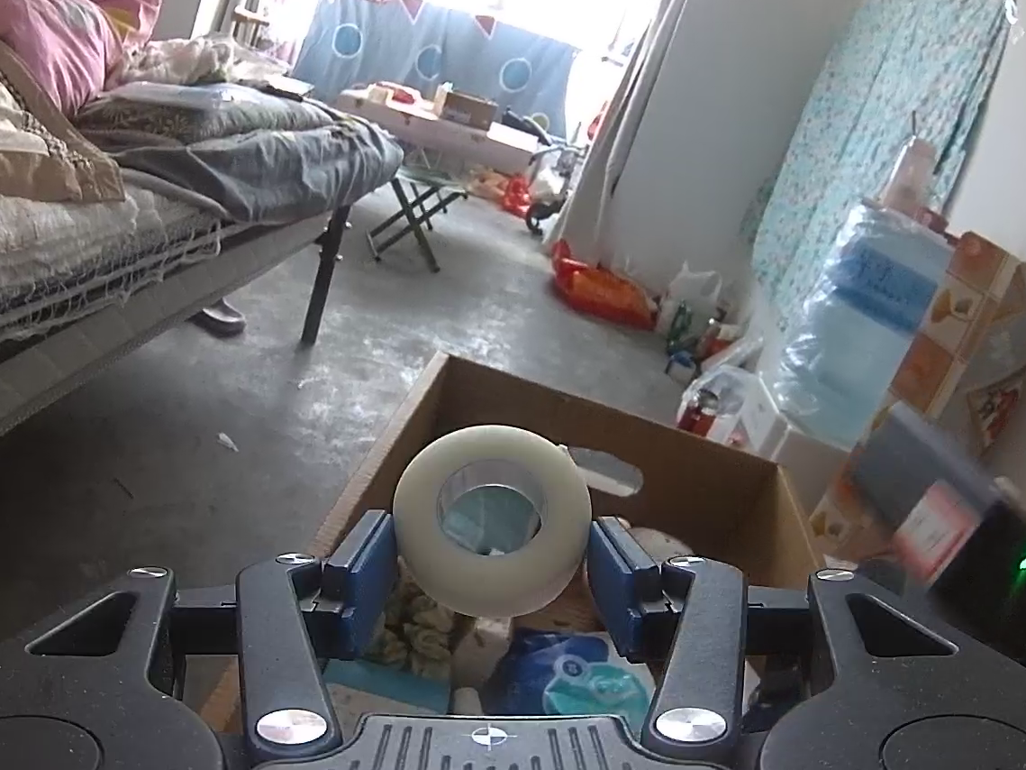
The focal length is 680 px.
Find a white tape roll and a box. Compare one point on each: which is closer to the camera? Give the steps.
White tape roll: at (517, 582), depth ≈ 13.0 cm
Box: at (993, 317), depth ≈ 69.8 cm
Compare the depths: 13.0 < 69.8
Closer: white tape roll
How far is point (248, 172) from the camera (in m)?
0.804
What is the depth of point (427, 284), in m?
2.150
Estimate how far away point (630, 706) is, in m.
0.322
